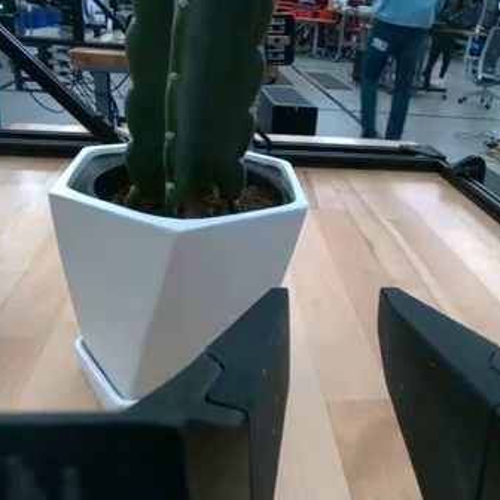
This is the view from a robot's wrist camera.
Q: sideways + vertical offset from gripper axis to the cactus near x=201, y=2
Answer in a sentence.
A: It's 5.1 centimeters to the left and 7.5 centimeters up in the gripper's frame.
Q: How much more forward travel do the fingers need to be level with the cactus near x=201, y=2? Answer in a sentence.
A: The axial distance from the jaws to the cactus near x=201, y=2 is 13.1 centimeters.
